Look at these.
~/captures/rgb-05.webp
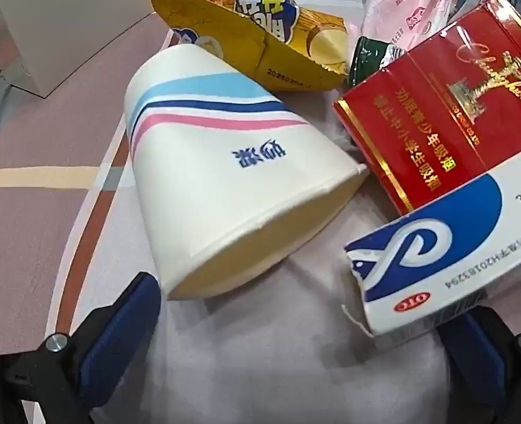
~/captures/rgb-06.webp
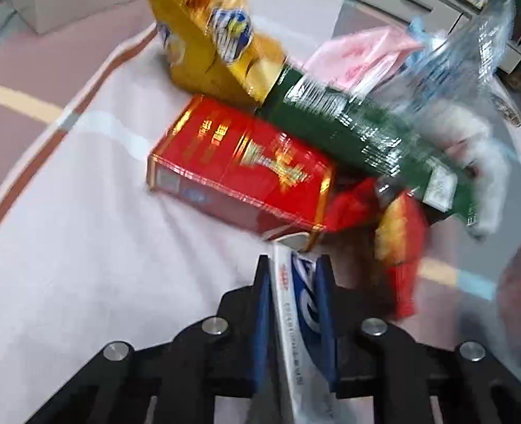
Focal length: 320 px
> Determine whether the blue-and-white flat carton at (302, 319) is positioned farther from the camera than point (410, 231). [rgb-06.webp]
no
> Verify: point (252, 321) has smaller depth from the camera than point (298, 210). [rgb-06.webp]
yes
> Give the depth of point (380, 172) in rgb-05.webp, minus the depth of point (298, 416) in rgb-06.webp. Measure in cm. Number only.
3.2
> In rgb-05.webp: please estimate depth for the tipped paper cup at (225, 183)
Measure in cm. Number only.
8.8
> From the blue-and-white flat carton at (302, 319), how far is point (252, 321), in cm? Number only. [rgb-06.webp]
2.4
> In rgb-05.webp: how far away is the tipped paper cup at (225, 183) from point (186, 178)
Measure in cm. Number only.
1.1
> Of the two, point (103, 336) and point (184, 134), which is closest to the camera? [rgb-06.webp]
point (103, 336)
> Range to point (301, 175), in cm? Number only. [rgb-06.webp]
16.9
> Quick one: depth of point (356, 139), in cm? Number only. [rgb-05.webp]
11.2
